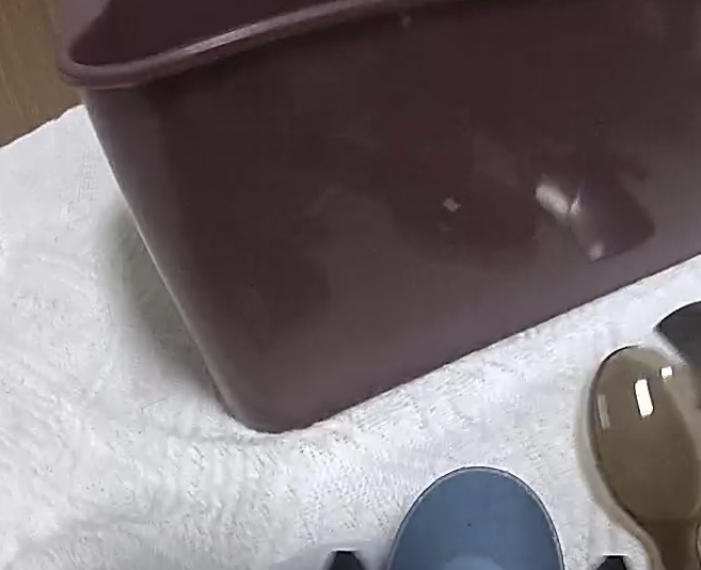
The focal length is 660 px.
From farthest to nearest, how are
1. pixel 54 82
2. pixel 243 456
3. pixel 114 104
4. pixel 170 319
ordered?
pixel 54 82 → pixel 170 319 → pixel 243 456 → pixel 114 104

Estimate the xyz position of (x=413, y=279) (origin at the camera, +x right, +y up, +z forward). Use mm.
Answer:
(13, 1, 141)

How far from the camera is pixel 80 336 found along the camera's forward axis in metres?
0.190

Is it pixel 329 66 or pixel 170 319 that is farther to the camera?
pixel 170 319

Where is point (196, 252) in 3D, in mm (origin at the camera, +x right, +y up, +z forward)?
(-28, 6, 116)

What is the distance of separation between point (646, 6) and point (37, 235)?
0.678ft

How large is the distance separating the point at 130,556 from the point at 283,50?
0.117m

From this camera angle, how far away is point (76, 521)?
149 mm

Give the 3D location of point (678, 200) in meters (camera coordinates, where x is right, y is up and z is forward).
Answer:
(0.087, 0.026, 0.162)

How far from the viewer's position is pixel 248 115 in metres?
0.098

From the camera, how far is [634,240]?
0.166 m

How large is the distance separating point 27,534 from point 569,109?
0.163 metres

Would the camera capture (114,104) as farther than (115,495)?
No

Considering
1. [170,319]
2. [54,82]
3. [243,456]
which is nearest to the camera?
[243,456]

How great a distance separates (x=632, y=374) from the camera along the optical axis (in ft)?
0.523

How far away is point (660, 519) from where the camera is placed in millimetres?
131

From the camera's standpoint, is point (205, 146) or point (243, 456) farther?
point (243, 456)

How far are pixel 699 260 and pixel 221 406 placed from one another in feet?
0.495

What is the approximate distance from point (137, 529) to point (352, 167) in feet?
0.327

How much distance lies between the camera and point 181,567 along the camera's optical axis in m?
0.139

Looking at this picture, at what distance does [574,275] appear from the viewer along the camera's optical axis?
6.50 inches

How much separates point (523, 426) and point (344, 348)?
0.049 meters

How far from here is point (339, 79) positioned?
0.330ft
